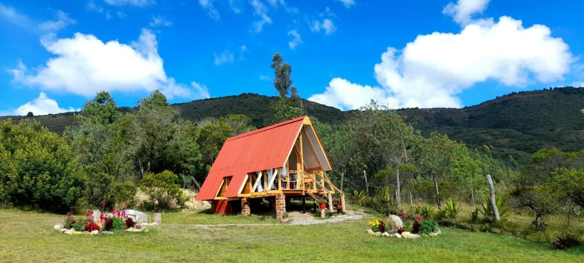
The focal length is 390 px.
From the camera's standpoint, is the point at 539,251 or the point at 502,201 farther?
the point at 502,201

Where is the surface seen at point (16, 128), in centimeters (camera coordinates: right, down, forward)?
(-1629, -20, 2297)

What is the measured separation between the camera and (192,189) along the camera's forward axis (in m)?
35.7

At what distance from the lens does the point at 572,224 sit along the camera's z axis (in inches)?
514

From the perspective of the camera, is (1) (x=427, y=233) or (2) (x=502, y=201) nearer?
(1) (x=427, y=233)

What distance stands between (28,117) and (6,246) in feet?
277

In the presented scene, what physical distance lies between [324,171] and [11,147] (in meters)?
17.6

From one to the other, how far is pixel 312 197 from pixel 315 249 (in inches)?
429

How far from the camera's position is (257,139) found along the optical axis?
2428cm

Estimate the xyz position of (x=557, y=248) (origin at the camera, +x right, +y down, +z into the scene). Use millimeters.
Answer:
(7157, 3145, 10492)

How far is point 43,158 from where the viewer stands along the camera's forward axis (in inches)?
787

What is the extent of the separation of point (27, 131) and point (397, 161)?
22.8 m

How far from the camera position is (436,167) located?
27953 mm

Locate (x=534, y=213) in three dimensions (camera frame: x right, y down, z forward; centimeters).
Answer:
(902, 306, 1447)

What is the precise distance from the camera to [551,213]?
1252 centimetres

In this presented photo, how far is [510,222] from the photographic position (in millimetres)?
13977

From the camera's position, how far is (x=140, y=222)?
15.8 metres

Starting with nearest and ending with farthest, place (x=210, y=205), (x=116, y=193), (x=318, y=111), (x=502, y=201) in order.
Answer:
(x=502, y=201) → (x=116, y=193) → (x=210, y=205) → (x=318, y=111)

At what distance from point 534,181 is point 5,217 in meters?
26.5

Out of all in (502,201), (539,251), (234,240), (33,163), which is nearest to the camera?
(539,251)

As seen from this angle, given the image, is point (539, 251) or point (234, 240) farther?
point (234, 240)

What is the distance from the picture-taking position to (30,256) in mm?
8617

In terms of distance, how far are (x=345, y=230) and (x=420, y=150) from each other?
616 inches
